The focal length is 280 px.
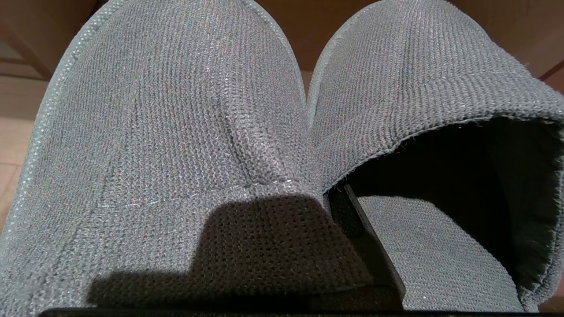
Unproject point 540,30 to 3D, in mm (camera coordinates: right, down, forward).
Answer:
(563, -283, 624)

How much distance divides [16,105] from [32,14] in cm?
23.7

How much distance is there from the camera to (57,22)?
0.745 m

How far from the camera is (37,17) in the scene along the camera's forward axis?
2.240 feet

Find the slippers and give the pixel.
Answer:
(176, 110)

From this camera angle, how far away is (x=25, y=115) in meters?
0.724

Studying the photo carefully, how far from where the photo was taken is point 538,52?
0.624 meters

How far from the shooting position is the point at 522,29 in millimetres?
672

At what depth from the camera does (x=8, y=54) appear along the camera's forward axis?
2.309 ft

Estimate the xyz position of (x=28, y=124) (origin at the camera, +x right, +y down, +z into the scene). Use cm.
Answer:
(-65.3, -8.7, 71.6)

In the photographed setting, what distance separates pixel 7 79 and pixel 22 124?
15.9cm

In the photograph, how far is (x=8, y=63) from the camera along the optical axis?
729 mm

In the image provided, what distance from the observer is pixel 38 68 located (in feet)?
2.401
